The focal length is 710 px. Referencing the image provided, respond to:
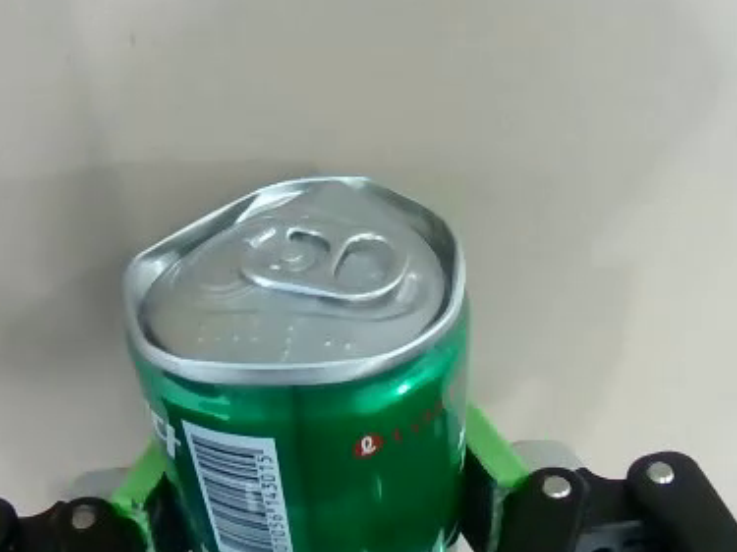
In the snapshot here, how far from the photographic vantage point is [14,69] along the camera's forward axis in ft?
0.35

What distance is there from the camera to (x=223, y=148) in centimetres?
12.1

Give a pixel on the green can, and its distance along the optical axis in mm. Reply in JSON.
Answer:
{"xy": [307, 401], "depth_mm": 89}

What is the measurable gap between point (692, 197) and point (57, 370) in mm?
141

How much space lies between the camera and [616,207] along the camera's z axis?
5.63 inches

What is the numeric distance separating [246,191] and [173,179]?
0.01m

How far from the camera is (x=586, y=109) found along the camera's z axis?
130 mm

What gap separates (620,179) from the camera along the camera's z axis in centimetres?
14.0

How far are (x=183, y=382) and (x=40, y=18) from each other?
64 mm

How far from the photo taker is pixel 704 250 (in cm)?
15.5

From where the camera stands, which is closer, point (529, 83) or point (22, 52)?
point (22, 52)

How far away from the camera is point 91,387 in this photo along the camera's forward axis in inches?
5.63

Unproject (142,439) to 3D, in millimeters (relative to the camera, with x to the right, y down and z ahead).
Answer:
(-50, 38, 153)

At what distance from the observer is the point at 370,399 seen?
91mm

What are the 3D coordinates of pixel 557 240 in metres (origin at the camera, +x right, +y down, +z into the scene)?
(0.039, -0.007, 0.144)

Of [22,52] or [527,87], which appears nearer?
[22,52]

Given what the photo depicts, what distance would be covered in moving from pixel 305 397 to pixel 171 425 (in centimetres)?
2.1

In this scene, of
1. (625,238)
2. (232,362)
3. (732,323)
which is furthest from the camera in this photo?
(732,323)
